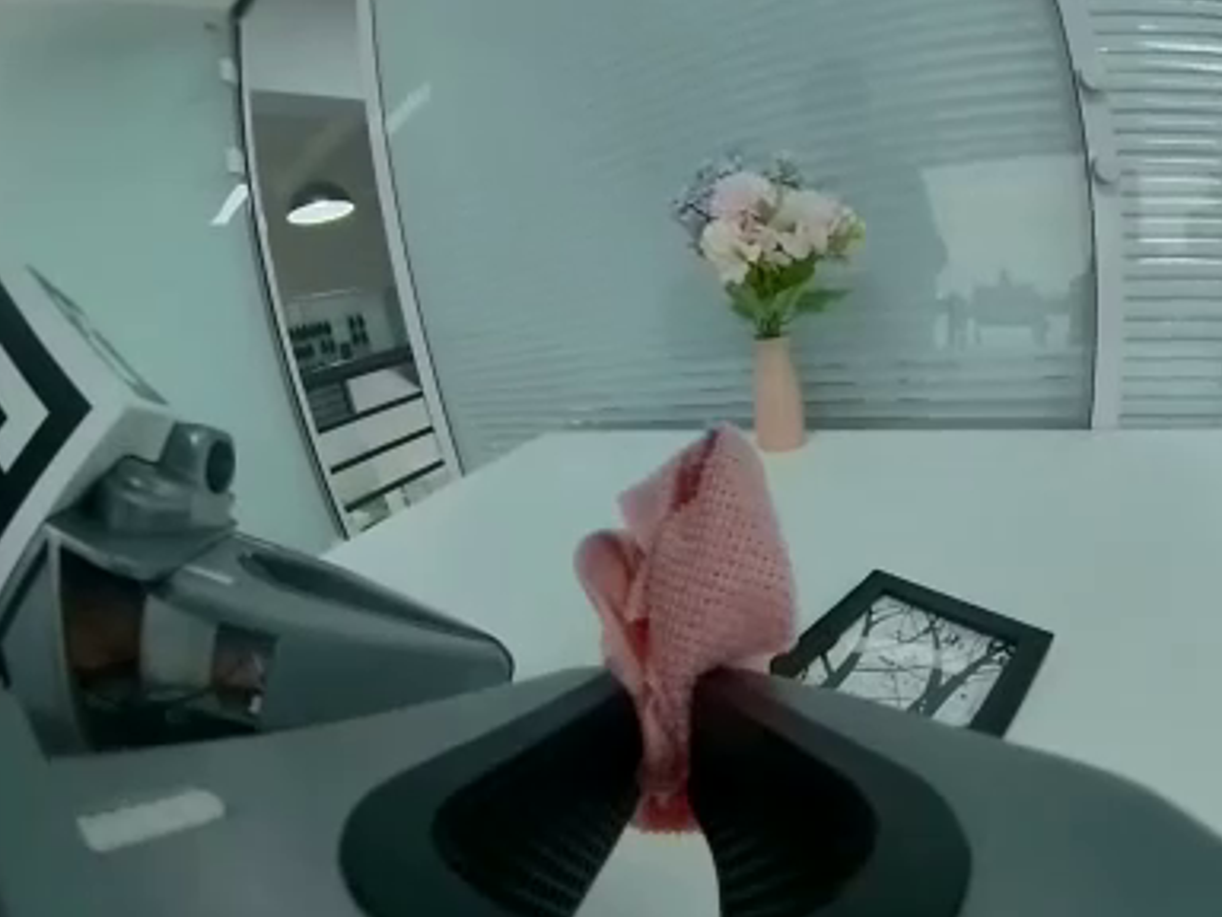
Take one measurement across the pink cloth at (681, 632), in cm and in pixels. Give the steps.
True span ≈ 4.4 cm
Opposite edges: (602, 652), (794, 606)
Span in the image = √((794 − 602)² + (652 − 606)²) = 197 px
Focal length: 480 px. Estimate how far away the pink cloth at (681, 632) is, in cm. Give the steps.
Distance from the camera = focal length × true span ÷ span in the image = 480 × 4.4 ÷ 197 = 10.7 cm
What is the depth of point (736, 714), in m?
0.09
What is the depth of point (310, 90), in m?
1.32
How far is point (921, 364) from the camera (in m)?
0.51
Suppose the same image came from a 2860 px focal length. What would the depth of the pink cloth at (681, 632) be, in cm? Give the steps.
Distance from the camera = focal length × true span ÷ span in the image = 2860 × 4.4 ÷ 197 = 63.9 cm
